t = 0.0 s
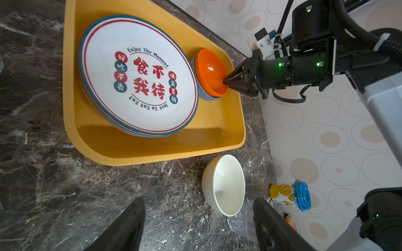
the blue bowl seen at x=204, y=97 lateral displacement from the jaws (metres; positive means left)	-0.017
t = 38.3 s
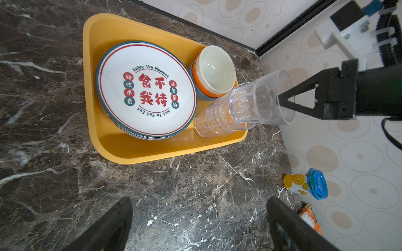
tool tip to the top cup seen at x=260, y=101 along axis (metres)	0.157
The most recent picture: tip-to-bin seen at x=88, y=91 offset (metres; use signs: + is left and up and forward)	(0.154, 0.039, 0.140)
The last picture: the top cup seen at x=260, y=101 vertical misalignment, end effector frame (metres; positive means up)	0.017
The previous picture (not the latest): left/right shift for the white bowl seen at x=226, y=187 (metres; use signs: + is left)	-0.070
